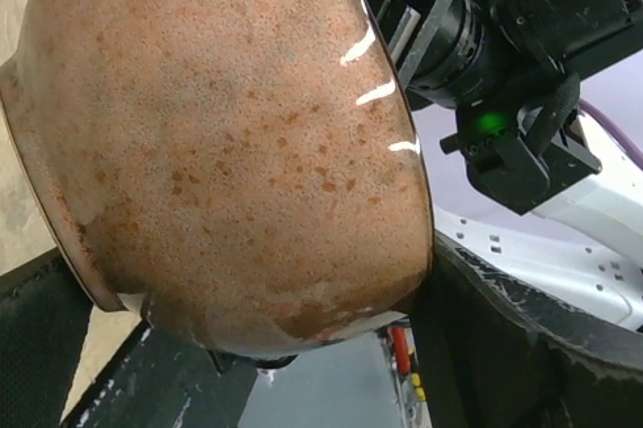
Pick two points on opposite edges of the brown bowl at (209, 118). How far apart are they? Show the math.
True span: about 7.2 cm
Edge pixels: (33, 191), (383, 48)
Span in the image = sqrt((383 - 33)^2 + (191 - 48)^2) = 378 px
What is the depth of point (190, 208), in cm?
10.2
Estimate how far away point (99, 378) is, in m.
0.316
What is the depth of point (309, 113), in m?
0.097
